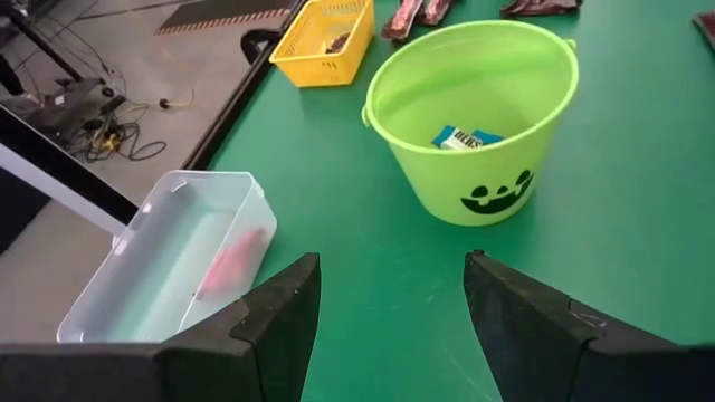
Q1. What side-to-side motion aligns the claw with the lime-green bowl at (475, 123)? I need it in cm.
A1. right by 10.4

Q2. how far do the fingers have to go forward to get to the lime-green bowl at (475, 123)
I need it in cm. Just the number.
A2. 27.2

